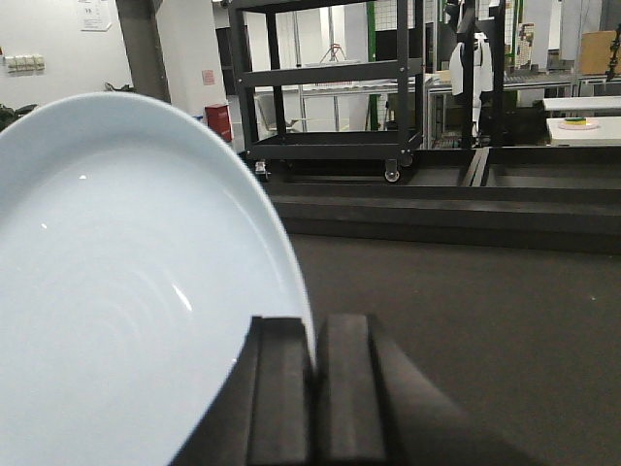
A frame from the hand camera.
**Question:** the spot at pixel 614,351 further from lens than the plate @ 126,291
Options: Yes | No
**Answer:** Yes

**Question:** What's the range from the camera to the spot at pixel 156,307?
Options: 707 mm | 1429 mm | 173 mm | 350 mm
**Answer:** 173 mm

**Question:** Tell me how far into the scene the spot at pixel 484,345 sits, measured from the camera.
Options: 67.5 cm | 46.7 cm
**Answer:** 67.5 cm

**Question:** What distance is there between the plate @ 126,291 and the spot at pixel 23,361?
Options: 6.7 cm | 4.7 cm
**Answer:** 4.7 cm

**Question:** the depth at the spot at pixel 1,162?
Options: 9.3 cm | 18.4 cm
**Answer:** 18.4 cm

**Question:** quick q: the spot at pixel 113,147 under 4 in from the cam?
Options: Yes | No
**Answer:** No

